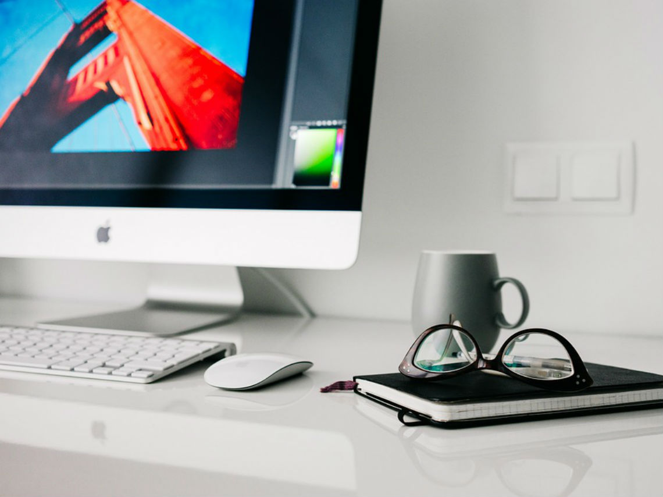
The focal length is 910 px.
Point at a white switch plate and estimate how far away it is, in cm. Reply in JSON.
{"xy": [571, 180], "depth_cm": 107.2}
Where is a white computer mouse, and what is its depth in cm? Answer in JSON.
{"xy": [254, 369], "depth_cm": 74.0}
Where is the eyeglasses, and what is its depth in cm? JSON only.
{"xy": [510, 359], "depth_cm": 67.8}
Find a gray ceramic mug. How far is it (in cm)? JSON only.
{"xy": [463, 294], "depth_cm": 88.1}
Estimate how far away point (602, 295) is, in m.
1.07
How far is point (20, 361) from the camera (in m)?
0.77
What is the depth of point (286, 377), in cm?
76.7
